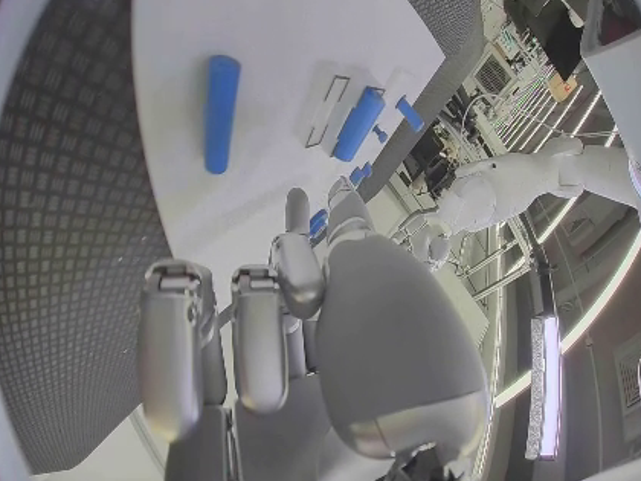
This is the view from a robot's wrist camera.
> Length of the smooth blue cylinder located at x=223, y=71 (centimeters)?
~4.9 centimetres
